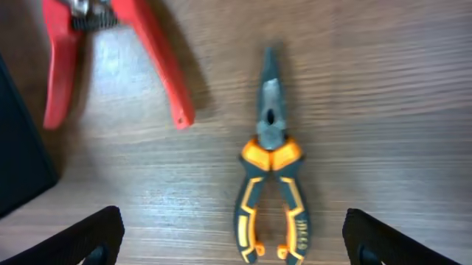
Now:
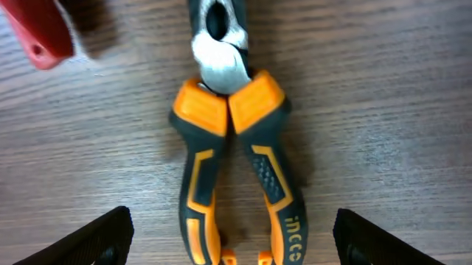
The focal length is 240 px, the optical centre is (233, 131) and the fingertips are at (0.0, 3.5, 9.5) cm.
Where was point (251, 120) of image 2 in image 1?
[282, 164]
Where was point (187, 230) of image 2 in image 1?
[240, 222]
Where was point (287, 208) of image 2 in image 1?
[299, 214]
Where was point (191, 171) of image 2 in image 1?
[246, 188]
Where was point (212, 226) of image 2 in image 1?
[252, 223]
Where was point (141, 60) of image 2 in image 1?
[225, 125]
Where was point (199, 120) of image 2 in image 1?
[255, 162]
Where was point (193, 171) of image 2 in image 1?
[248, 188]
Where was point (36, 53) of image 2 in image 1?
[179, 122]
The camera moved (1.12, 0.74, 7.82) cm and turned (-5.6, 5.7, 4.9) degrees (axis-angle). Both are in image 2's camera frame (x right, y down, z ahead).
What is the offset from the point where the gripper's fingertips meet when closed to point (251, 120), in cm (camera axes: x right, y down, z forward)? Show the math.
Match in image 1: (282, 164)
Lens distortion: small
Without the rotation = (282, 164) rotated by (5.6, -5.7, -4.9) degrees = (259, 137)
Parallax in y = 137 − 120 = 17 px
Pixels from centre = 137 − 131 = 6 px
Depth = (focal length × move down − pixels from centre × move ahead) / parallax = (240 × 0.74 − 6 × 7.82) / 17 = (177.6 − 46.92) / 17 = 130.68 / 17 = 7.7 cm
Right of the camera = (x − centre x) × depth / focal length = (251 − 233) × 7.7 / 240 = 0.6 cm
Down from the camera = (y − centre y) × depth / focal length = (120 − 131) × 7.7 / 240 = -0.4 cm
Offset = (right, down, depth) − fingertips = (0.6, -0.4, 7.7) − (0.0, 3.5, 9.5) = (0.6, -3.9, -1.8) cm
Between the fingers? no
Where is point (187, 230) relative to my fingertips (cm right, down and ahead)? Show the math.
Match in image 1: (240, 222)
Lens distortion: small
Without the rotation = (240, 222) rotated by (5.6, -5.7, -4.9) degrees = (223, 196)
Parallax in x = 223 − 187 = 36 px
Pixels from centre = 223 − 233 = -10 px
Depth = (focal length × move right − pixels from centre × move ahead) / parallax = (240 × 1.12 − (-10) × 7.82) / 36 = (268.8 − (-78.2)) / 36 = 347 / 36 = 9.6 cm
Right of the camera = (x − centre x) × depth / focal length = (187 − 233) × 9.6 / 240 = -1.8 cm
Down from the camera = (y − centre y) × depth / focal length = (230 − 131) × 9.6 / 240 = 4.0 cm
Offset = (right, down, depth) − fingertips = (-1.8, 4.0, 9.6) − (0.0, 3.5, 9.5) = (-1.8, 0.5, 0.1) cm
Between the fingers? yes
